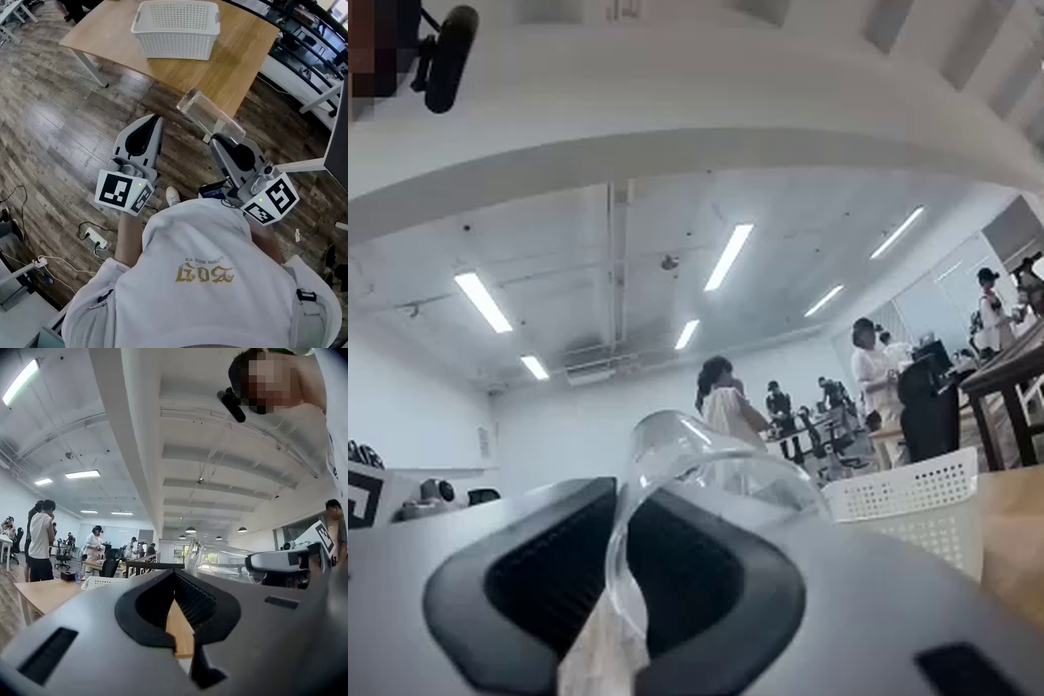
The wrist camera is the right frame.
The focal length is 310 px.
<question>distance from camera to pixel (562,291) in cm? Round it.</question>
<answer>369 centimeters</answer>
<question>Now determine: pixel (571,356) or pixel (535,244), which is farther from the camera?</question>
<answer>Pixel (571,356)</answer>
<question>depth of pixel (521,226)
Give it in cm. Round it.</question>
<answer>243 centimeters</answer>
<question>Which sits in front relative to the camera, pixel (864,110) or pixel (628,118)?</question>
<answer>Pixel (628,118)</answer>
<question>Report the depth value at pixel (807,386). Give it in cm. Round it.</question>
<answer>657 centimeters</answer>
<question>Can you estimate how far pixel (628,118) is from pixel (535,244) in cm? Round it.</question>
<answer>230 centimeters</answer>
